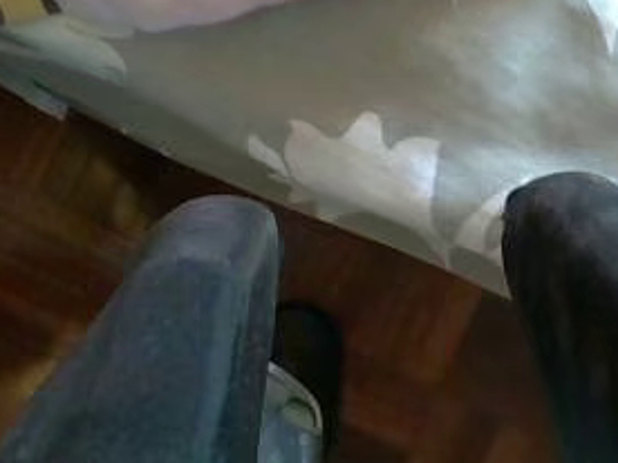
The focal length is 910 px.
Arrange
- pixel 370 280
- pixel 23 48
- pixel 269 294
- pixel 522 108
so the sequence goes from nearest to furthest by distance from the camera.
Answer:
pixel 269 294 → pixel 522 108 → pixel 23 48 → pixel 370 280

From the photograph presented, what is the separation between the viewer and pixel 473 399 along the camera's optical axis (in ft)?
2.161

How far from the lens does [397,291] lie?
66.0 centimetres

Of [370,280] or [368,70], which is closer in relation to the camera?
[368,70]

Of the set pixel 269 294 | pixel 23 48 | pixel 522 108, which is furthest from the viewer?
pixel 23 48

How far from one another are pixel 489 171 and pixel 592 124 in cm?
3.1

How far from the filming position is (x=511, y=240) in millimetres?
107

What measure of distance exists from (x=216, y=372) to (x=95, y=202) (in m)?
0.633

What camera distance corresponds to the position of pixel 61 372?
6.7 centimetres

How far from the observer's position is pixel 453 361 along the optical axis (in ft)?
2.160

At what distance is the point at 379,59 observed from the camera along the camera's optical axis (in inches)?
9.54

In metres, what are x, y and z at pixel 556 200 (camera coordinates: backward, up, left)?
(-0.093, 0.003, -0.026)

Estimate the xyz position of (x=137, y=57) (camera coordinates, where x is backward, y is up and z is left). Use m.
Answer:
(-0.263, 0.051, 0.050)

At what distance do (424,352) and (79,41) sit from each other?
0.446 metres

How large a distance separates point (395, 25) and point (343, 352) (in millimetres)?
454

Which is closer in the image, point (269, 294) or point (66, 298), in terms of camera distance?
point (269, 294)

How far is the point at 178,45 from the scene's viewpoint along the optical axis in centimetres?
25.6

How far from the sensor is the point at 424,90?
0.245m

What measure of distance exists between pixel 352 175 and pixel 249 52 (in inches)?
1.85

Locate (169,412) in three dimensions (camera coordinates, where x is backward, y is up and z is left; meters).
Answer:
(-0.062, -0.012, 0.009)

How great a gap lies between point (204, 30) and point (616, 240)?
0.188 m

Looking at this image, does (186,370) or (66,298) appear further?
(66,298)

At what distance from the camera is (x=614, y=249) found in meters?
0.077
